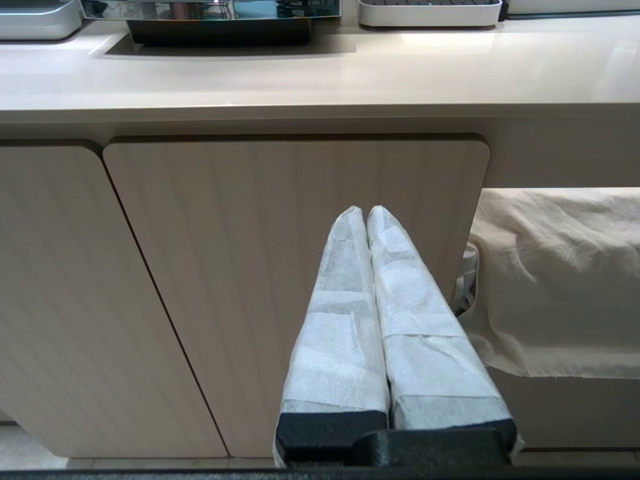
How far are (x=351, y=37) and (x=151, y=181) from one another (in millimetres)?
315

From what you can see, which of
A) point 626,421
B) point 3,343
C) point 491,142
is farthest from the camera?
point 626,421

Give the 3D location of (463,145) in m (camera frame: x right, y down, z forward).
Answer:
(0.148, -0.098, 0.443)

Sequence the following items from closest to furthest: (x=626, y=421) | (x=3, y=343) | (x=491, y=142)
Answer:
(x=491, y=142)
(x=3, y=343)
(x=626, y=421)

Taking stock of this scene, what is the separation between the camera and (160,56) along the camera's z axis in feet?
1.74

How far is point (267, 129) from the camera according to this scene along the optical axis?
17.43 inches

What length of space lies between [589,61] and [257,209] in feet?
1.38

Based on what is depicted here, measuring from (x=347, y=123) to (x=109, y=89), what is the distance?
253 millimetres

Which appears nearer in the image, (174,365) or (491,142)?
(491,142)

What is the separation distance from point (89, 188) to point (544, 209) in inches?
27.94

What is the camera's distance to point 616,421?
899 millimetres

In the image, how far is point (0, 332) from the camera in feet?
2.30

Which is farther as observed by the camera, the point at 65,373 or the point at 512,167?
the point at 65,373

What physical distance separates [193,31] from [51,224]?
0.956ft

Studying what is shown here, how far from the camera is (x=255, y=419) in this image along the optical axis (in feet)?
2.88

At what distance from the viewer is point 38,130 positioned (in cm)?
45.2

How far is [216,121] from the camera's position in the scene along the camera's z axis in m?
0.44

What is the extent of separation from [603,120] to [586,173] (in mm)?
70

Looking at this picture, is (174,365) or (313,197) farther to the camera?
(174,365)

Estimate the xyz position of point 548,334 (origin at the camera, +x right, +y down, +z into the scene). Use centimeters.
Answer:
(41.7, 17.2, 77.7)

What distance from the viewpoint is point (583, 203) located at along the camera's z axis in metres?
0.76

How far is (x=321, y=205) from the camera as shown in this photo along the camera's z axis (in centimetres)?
49.9

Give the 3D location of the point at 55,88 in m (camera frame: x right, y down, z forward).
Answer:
(-0.281, -0.161, 0.467)
